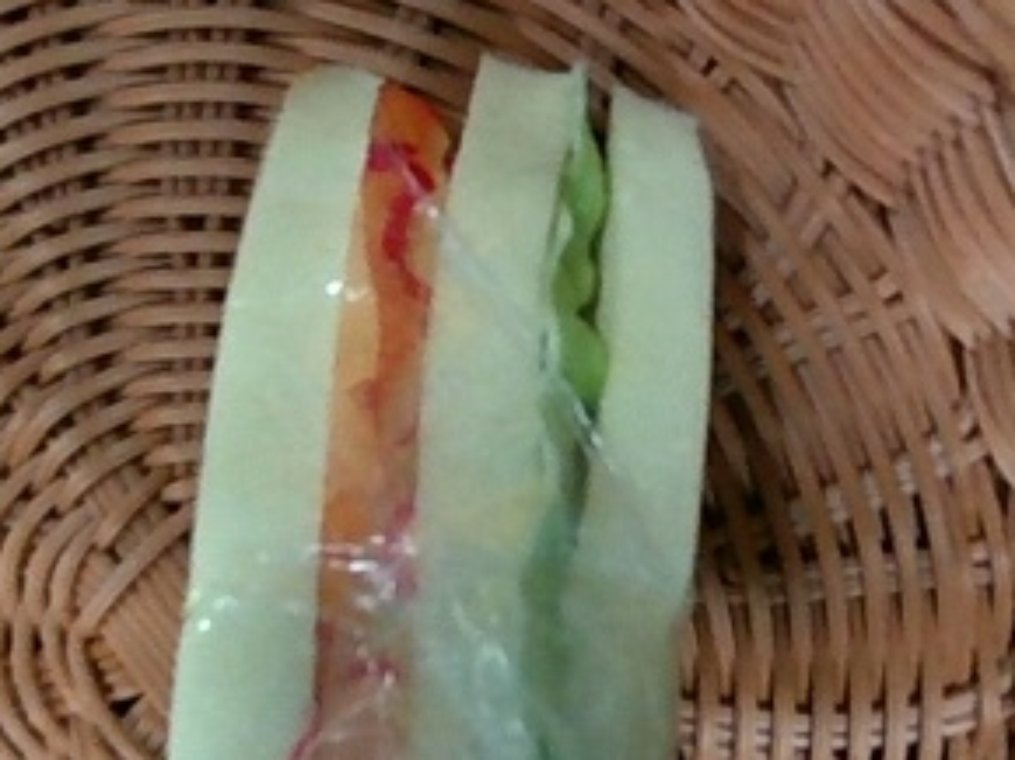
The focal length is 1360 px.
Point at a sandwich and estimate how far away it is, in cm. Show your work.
Pixel: (456, 439)
Edges: (193, 527), (687, 576)
Apparent size = sqrt((687 - 193)^2 + (576 - 527)^2) = 496 px
True size ≈ 4.5 cm
Depth = focal length * true size / apparent size = 1360 * 4.5 / 496 = 12.3 cm
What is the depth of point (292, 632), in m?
0.116
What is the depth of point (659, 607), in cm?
12.4
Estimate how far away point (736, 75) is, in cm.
16.7
